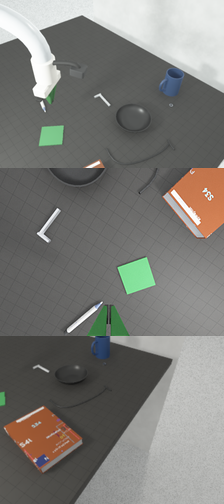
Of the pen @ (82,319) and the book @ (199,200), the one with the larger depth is the pen.
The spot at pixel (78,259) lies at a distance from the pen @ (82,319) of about 6 inches.
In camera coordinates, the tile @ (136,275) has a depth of 10 inches.
